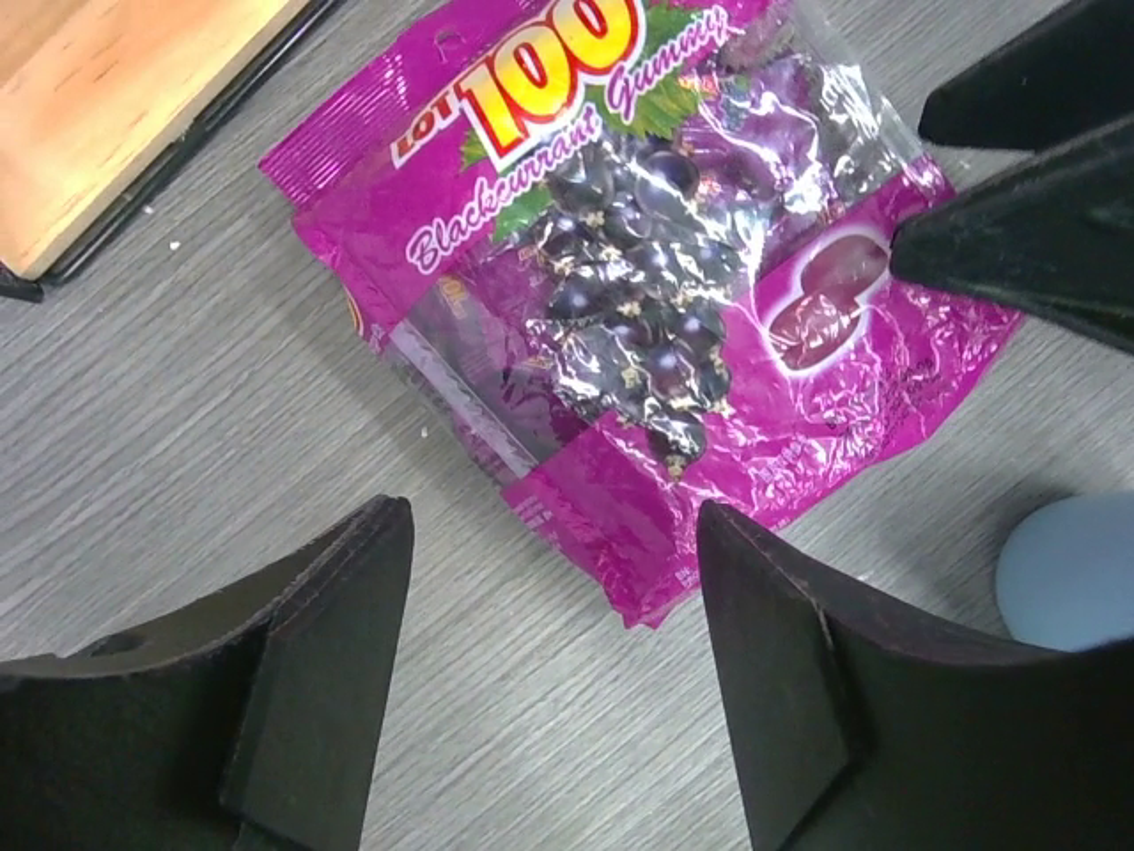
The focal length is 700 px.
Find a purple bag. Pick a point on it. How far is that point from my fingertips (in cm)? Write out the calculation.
Where the fingertips would meet: at (552, 514), depth: about 14.9 cm
Purple bag: at (608, 220), depth: about 16.7 cm
Ahead = object depth - fingertip depth = 16.7 - 14.9 = 1.8 cm
Right of the fingertips: about 1.3 cm
Down from the fingertips: about -6.8 cm
Total distance = sqrt(ahead^2 + right^2 + down^2) = sqrt(1.8^2 + 1.3^2 + (-6.8)^2) = 7.2 cm
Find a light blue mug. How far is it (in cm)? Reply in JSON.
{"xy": [1065, 571], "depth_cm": 20.9}
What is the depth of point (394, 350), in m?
0.182
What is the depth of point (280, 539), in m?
0.233
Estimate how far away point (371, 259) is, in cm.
16.9
